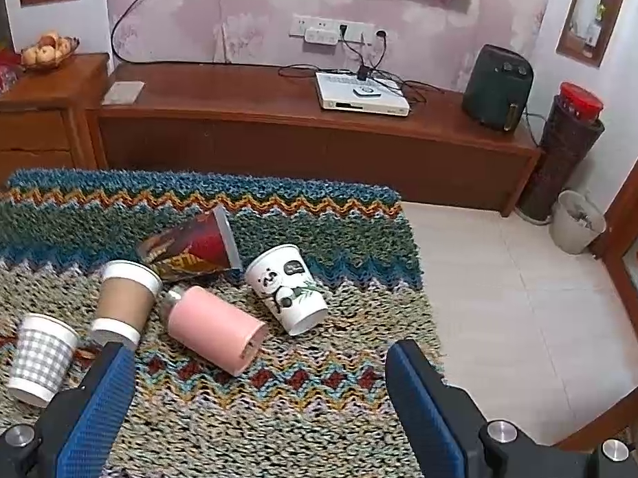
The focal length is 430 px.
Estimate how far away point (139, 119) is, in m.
1.408
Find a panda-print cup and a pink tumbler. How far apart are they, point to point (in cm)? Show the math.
Panda-print cup: pixel (280, 279), depth ≈ 46.0 cm
Pink tumbler: pixel (200, 319), depth ≈ 42.1 cm
Gap in the image plane ≈ 9.1 cm
Depth gap = 46.0 − 42.1 = 3.9 cm
Straight-line distance = √(gap in the image plane² + depth gap²) = √(9.1² + 3.9²) = 9.9 cm
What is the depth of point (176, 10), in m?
1.491
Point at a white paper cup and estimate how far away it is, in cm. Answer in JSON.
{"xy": [47, 340], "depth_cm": 38.7}
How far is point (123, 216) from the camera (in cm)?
59.8
